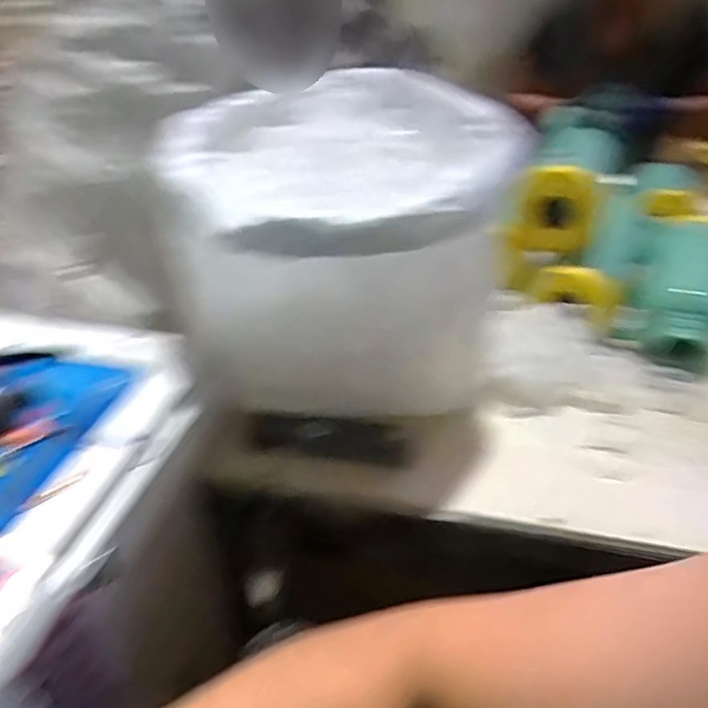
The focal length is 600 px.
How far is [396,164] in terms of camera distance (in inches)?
26.83

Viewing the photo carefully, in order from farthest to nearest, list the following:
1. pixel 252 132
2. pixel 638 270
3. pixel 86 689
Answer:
pixel 638 270 > pixel 252 132 > pixel 86 689

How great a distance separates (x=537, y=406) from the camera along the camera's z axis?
877mm

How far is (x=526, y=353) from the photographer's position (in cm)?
88.9

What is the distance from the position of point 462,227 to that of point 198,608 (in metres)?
0.652

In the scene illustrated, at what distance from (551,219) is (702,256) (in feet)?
1.103

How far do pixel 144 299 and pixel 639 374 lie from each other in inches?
32.09

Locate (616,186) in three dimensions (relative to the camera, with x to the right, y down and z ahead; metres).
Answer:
(0.804, -0.514, 1.840)

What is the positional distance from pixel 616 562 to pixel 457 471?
0.212m

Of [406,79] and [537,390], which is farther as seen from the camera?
[537,390]

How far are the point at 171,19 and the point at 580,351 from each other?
80.1 cm

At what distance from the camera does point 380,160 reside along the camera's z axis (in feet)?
2.245

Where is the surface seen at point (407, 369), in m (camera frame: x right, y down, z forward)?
(0.067, 0.020, 0.754)

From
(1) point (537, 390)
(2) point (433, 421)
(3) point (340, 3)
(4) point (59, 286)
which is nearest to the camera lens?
(2) point (433, 421)

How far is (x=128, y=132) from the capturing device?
883mm

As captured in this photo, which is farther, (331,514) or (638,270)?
(638,270)

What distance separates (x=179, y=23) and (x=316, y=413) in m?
0.623

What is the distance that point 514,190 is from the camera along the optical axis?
806 millimetres

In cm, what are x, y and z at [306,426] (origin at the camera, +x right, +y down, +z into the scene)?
(-6.0, 9.2, 75.9)

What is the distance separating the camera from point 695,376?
0.927m

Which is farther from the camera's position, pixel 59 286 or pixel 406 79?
pixel 59 286

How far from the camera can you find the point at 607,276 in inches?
42.19

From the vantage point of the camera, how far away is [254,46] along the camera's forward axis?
96.2cm
